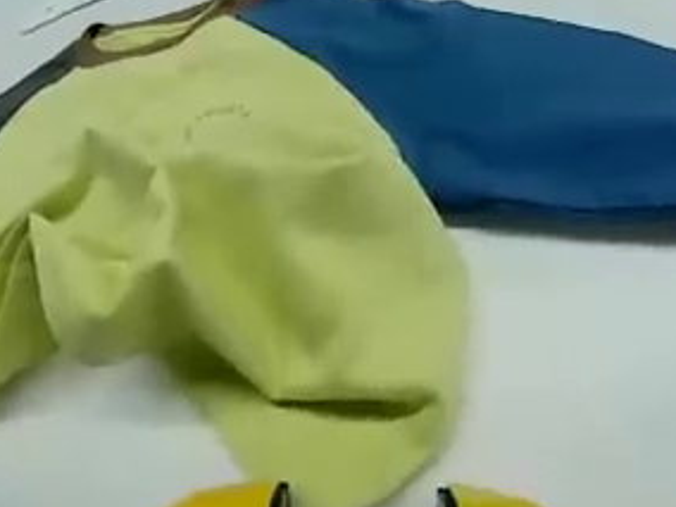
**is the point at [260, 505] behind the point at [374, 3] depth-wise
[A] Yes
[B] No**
B

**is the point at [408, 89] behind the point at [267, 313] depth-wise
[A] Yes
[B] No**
A

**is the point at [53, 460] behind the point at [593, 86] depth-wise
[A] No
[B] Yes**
A

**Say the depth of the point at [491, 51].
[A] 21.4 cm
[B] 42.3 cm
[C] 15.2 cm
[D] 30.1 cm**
A

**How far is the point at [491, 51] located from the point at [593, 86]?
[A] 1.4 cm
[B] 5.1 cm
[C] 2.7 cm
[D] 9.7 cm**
B

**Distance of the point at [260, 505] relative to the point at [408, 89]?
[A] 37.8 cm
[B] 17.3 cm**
B

